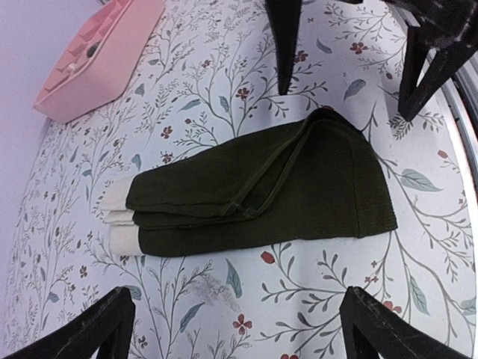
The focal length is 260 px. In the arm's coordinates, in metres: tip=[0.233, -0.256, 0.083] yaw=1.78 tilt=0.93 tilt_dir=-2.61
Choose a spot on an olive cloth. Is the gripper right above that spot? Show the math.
Olive cloth: pixel (304, 179)
Going straight down, the gripper lands at: (284, 294)
Error right in the picture ≈ 0.021 m
Error up in the picture ≈ 0.080 m
Picture right, in the arm's axes = (cos(yaw), sin(yaw)) = (cos(1.78), sin(1.78)) = (-0.208, 0.978)
Picture up, in the arm's axes = (-sin(yaw), cos(yaw)) = (-0.978, -0.208)
Move = error right × picture right + error up × picture up = 0.021 × (-0.208, 0.978) + 0.080 × (-0.978, -0.208) = (-0.083, 0.004) m
Goal = tip + move = (0.233, -0.256) + (-0.083, 0.004) = (0.150, -0.252) m
Distance to move = √((-0.083)² + 0.004²) = 0.083 m
Lined up (within 0.02 m)? 0.083 ≥ 0.02, so no
